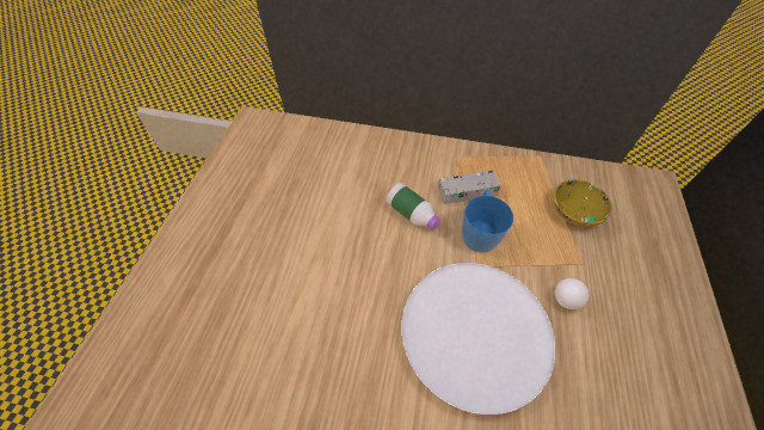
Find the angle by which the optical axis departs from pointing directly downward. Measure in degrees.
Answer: 36
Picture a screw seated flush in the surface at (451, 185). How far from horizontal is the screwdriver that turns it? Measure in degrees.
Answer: 90
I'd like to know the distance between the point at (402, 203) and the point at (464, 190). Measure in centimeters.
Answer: 14.6
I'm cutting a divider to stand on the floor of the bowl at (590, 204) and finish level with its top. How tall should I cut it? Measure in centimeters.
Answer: 3.7
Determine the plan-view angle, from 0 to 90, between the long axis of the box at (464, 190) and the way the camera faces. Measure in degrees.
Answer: 78
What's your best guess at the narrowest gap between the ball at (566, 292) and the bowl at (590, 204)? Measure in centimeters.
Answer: 13.0
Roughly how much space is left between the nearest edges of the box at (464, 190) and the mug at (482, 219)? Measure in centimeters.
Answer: 2.0
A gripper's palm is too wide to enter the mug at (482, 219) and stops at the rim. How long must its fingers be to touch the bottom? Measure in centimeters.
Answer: 8.0
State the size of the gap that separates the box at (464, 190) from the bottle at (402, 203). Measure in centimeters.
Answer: 4.2
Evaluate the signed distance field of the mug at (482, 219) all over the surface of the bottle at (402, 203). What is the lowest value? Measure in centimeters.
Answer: 4.4
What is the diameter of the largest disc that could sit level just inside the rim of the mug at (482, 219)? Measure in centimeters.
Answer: 9.1
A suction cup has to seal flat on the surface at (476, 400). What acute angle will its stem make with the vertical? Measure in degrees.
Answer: 14
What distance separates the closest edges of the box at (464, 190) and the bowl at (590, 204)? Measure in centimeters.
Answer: 10.9
